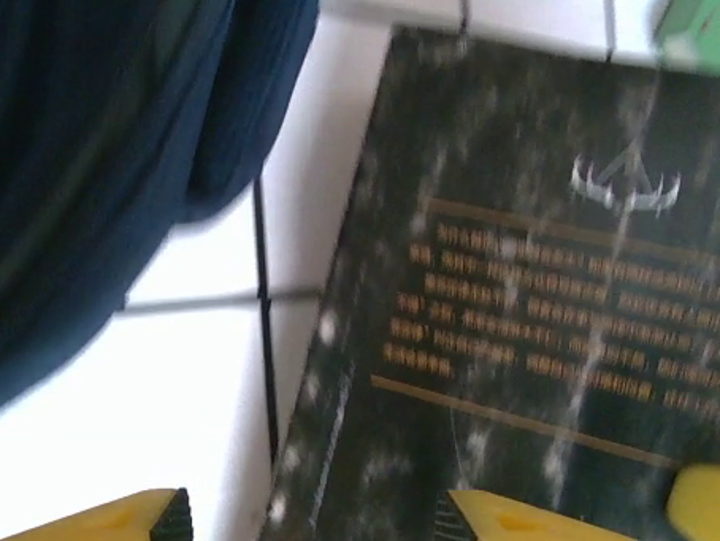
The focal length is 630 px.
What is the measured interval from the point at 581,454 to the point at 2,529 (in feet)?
0.508

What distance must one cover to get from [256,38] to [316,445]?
0.111 metres

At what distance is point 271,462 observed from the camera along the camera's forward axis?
20.2 centimetres

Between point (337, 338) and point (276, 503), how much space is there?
0.052 m

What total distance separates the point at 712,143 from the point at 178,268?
0.152m

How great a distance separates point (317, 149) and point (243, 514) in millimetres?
123

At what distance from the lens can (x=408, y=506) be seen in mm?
175

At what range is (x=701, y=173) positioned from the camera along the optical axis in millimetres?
174

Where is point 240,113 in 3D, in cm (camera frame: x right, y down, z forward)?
(-3.0, -3.9, 15.4)

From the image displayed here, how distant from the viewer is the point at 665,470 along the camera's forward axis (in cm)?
16.8

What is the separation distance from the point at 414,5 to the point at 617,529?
7.56 inches

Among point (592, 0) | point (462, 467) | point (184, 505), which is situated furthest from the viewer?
point (592, 0)

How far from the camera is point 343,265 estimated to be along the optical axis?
0.182 meters

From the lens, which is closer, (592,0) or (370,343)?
(370,343)

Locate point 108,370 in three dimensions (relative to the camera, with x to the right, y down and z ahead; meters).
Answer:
(-0.072, 0.028, 0.172)

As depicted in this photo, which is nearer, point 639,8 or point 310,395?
point 310,395

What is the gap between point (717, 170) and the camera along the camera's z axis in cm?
17.4

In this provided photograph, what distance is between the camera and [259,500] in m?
0.199

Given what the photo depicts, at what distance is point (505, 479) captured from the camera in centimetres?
17.2

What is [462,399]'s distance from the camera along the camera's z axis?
0.575ft

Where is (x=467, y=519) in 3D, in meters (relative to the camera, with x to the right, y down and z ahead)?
(0.014, 0.032, 0.081)

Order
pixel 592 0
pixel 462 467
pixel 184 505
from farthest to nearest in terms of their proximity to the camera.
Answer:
pixel 592 0, pixel 462 467, pixel 184 505

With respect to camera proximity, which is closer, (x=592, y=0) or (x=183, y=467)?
(x=183, y=467)
